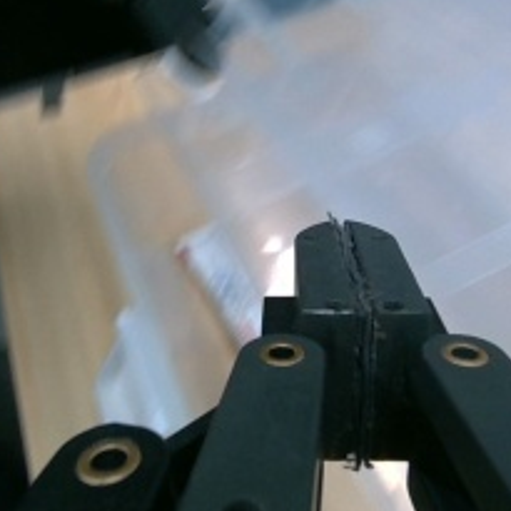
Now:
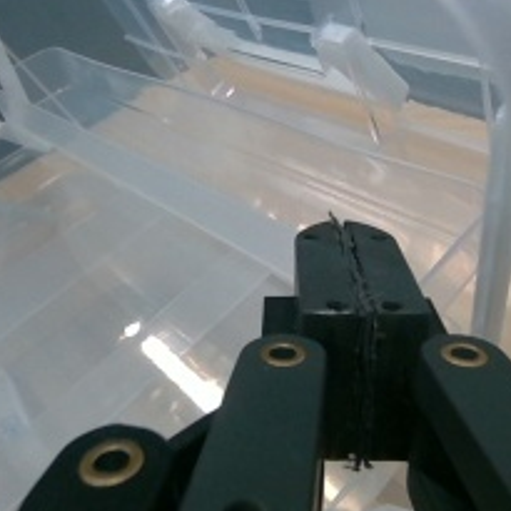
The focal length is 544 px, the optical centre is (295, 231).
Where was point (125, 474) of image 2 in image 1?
on the gripper
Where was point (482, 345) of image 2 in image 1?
on the gripper
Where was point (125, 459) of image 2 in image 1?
on the gripper
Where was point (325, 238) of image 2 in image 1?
on the gripper
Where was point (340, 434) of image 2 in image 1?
on the gripper
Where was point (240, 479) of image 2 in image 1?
on the gripper
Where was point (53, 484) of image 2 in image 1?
on the gripper
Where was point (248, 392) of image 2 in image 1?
on the gripper
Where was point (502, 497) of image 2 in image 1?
on the gripper
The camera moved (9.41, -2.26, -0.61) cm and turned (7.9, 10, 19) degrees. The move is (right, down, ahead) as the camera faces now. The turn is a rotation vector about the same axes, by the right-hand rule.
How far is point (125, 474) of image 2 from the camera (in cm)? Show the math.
Same point in image 1: it moves with the camera, so can't triangulate
Estimated depth: about 5.5 cm
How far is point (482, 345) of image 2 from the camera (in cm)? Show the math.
Same point in image 1: it moves with the camera, so can't triangulate
Estimated depth: about 7.4 cm
